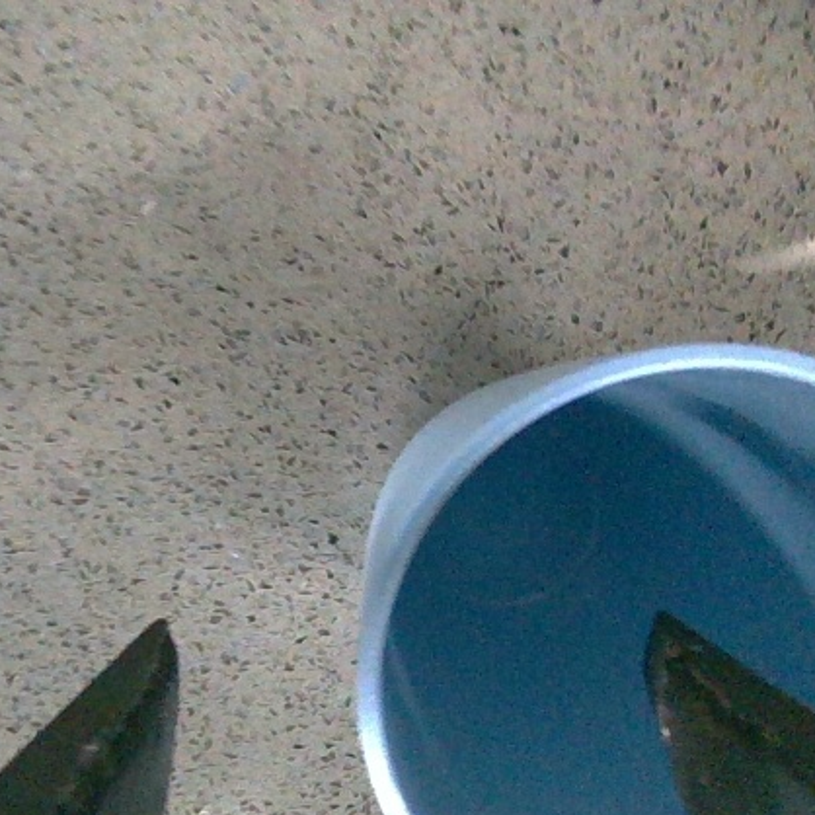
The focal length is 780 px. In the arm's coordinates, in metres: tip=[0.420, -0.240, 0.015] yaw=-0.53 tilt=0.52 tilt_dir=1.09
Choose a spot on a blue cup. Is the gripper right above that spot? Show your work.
Blue cup: pixel (747, 492)
Going straight down, the gripper lands at: (393, 643)
Offset right in the picture: about 0.062 m
Offset up in the picture: about 0.020 m
Picture right, in the arm's axes = (cos(yaw), sin(yaw)) = (cos(-0.53), sin(-0.53)) = (0.863, -0.506)
Picture up, in the arm's axes = (-sin(yaw), cos(yaw)) = (0.506, 0.863)
Move = offset right * picture right + offset up * picture up = 0.062 * (0.863, -0.506) + 0.020 * (0.506, 0.863) = (0.064, -0.014) m
New position = tip + move = (0.420, -0.240) + (0.064, -0.014) = (0.484, -0.254) m
Distance to move = sqrt(0.064^2 + (-0.014)^2) = 0.066 m
Lined up (within 0.02 m)? 0.066 >= 0.02, so no
